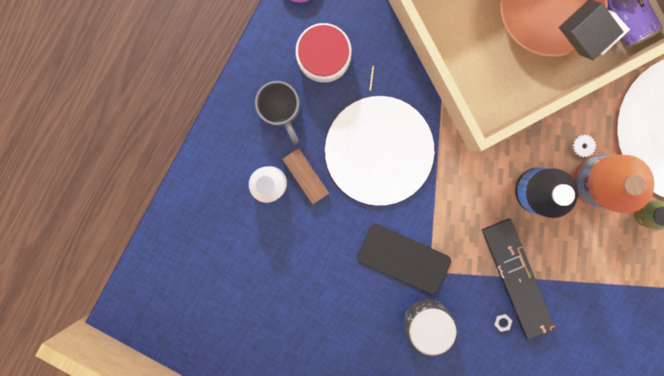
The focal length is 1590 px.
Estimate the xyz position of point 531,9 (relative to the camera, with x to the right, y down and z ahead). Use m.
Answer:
(0.325, -0.290, 2.582)

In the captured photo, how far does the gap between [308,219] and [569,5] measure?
1.804 ft

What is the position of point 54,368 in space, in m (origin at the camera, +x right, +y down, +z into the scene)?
(-0.601, 0.391, 3.433)

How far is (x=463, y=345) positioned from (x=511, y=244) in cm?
18.9

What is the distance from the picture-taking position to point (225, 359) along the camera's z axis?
8.593 feet

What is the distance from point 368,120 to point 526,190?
0.308m

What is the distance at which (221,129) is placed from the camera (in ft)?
8.568

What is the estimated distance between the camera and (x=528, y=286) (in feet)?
8.453

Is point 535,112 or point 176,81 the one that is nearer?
point 535,112

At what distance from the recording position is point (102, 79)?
134.66 inches

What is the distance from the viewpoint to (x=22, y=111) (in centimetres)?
342.2

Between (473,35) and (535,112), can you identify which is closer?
(535,112)

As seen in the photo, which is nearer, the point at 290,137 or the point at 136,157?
the point at 290,137

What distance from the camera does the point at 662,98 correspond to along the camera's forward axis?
102.52 inches

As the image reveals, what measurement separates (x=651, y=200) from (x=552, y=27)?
1.060 feet

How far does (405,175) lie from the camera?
2605 millimetres

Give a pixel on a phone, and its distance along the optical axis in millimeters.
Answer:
(404, 259), 2606 millimeters

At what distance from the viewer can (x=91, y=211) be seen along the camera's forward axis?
11.241 feet
